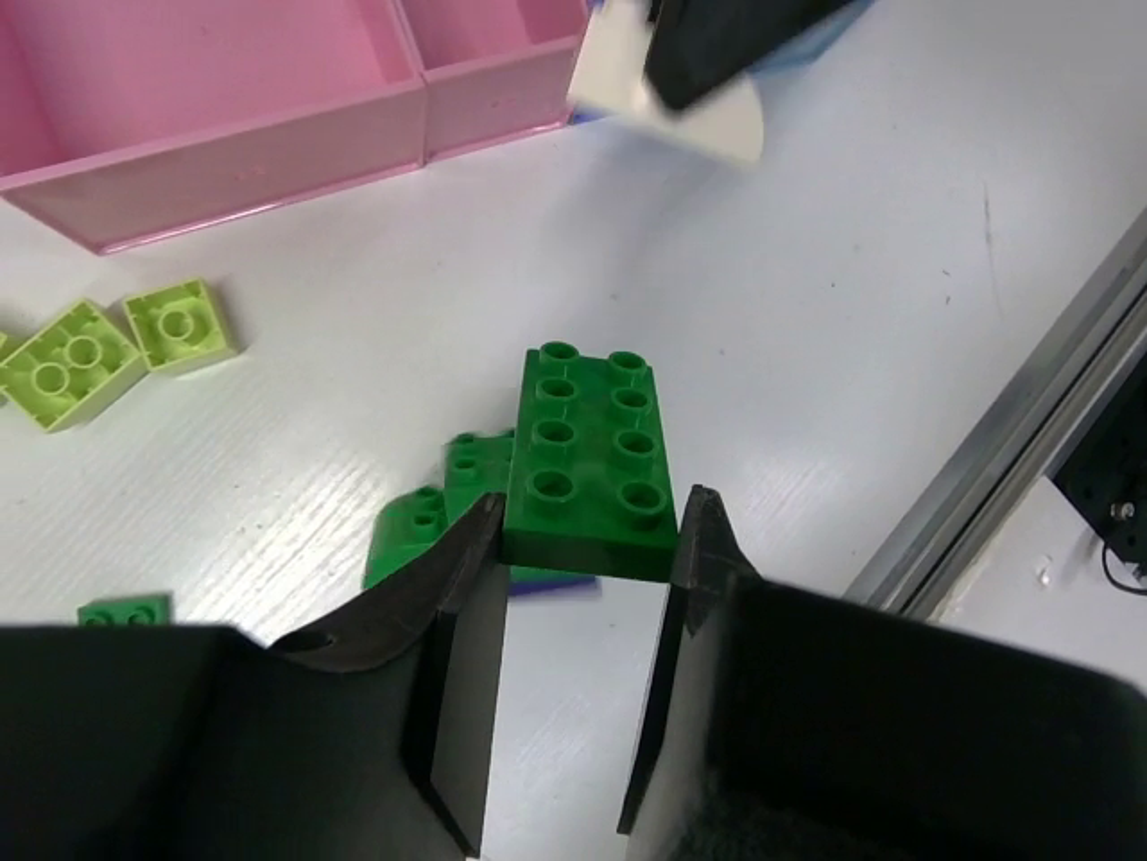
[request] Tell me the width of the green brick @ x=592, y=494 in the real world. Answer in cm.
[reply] My estimate is 3.1 cm.
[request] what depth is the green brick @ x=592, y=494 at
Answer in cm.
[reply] 13.3 cm, roughly.
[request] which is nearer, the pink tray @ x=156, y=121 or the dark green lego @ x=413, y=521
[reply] Pretty sure it's the dark green lego.
